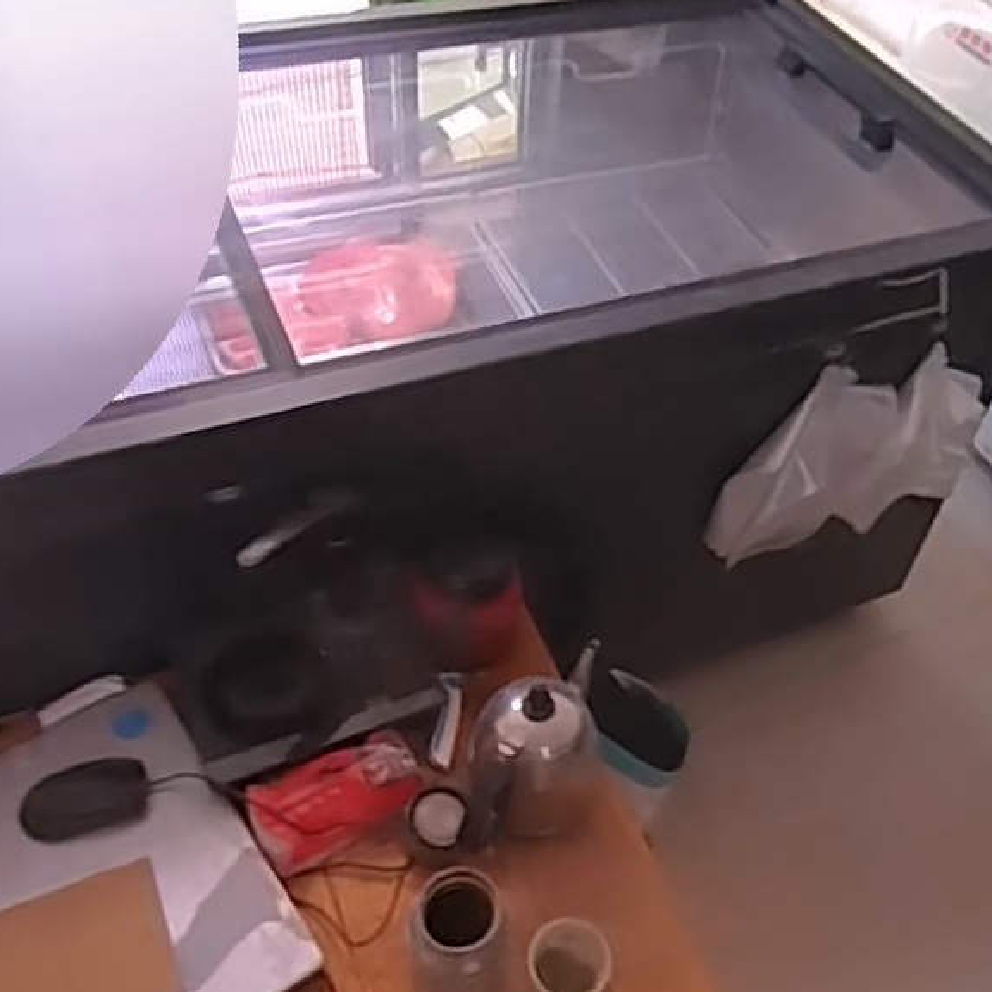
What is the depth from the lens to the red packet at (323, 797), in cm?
101.3
